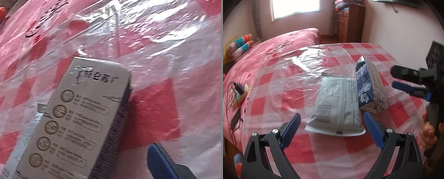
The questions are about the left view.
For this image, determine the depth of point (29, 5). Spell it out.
one hundred fifty-two centimetres
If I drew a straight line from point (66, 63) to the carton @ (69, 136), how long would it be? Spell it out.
seventeen centimetres
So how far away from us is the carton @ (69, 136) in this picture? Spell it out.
fourteen centimetres
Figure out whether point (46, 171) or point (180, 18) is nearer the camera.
point (46, 171)
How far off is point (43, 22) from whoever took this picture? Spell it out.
eighty-four centimetres
